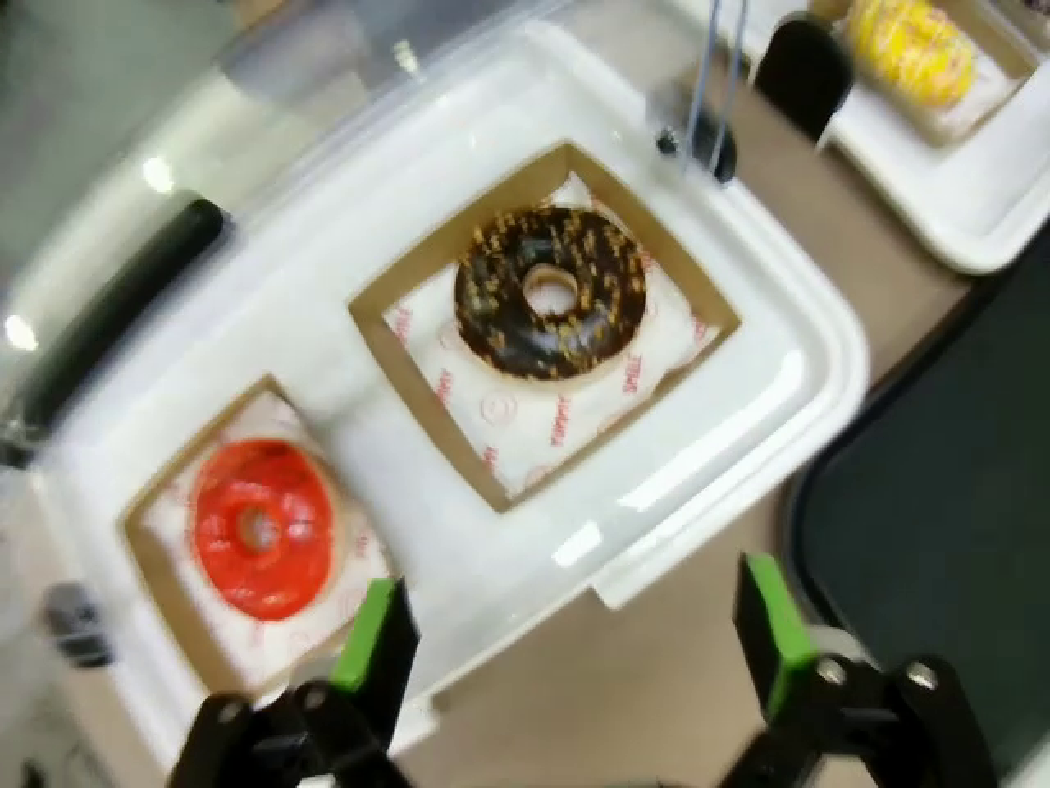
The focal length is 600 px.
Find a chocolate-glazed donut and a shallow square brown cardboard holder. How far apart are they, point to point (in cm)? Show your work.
Chocolate-glazed donut: pixel (578, 247), depth: about 27.2 cm
Shallow square brown cardboard holder: pixel (545, 173), depth: about 29.2 cm
Difference across the image: about 4.8 cm
Depth difference = 29.2 - 27.2 = 2.0 cm
Distance = sqrt(difference across the image^2 + depth difference^2) = sqrt(4.8^2 + 2.0^2) = 5.2 cm
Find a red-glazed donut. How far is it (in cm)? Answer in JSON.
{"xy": [264, 529], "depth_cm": 28.4}
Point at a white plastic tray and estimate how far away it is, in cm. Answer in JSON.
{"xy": [264, 312], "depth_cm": 32.9}
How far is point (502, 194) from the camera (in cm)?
28.7
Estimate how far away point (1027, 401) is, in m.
0.262
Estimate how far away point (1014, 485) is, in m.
0.256
